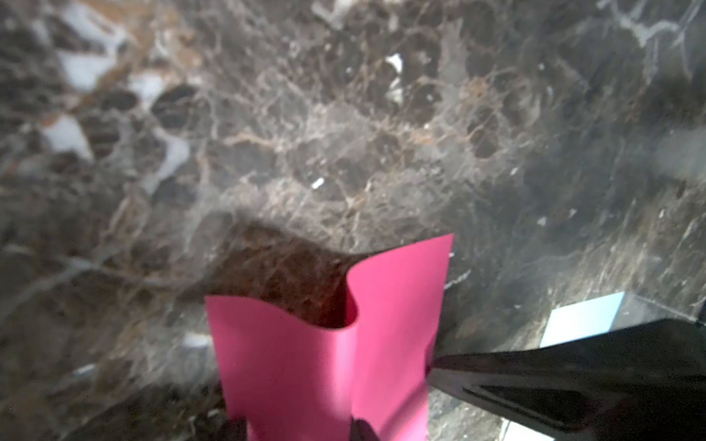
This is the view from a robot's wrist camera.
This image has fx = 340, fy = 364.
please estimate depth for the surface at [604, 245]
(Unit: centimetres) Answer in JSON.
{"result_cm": 23.5}
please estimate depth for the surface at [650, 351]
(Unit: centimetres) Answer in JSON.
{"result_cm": 10.7}
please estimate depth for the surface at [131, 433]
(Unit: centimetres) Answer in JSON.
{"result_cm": 6.9}
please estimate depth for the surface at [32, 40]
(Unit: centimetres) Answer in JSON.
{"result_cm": 4.5}
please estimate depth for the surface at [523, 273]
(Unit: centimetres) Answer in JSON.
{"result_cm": 17.4}
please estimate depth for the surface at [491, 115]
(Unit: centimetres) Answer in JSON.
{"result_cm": 12.5}
